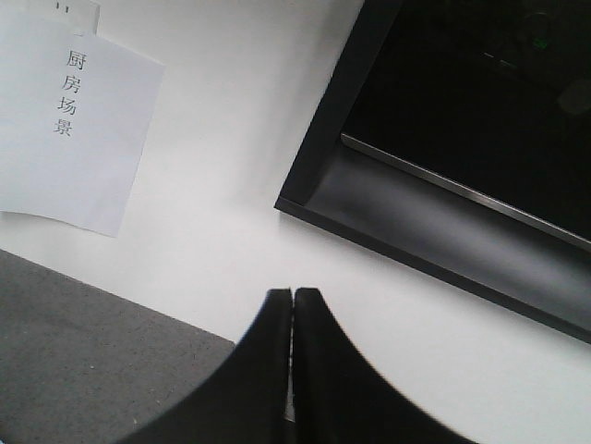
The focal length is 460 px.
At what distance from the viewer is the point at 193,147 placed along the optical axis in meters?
0.644

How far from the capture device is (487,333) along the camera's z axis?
0.705 metres

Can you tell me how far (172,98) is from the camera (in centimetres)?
61.8

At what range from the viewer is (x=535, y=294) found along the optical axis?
616 millimetres

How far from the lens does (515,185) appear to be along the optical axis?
0.590 meters

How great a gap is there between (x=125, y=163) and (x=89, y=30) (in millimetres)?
180

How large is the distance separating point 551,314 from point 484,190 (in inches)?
7.67

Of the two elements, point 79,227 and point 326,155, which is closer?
point 326,155

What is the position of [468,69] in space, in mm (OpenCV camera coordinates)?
(198, -159, 539)

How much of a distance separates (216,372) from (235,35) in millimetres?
554

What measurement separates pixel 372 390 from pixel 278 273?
643 mm

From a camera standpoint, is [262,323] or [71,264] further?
[71,264]

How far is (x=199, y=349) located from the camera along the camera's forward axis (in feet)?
2.416

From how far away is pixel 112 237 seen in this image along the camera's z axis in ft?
2.368

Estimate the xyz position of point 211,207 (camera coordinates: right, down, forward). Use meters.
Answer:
(-0.128, 0.002, 0.679)

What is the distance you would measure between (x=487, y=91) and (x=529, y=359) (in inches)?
17.07

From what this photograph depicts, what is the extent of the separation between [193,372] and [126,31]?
48.9 cm

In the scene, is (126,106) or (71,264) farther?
(71,264)

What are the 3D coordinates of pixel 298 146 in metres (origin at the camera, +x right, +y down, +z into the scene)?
(0.001, -0.081, 0.622)

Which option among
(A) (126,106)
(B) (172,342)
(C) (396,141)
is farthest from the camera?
(B) (172,342)

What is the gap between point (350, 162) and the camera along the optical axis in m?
0.583

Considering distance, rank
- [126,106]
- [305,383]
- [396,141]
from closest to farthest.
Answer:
[305,383] < [396,141] < [126,106]

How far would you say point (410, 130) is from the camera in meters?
0.573
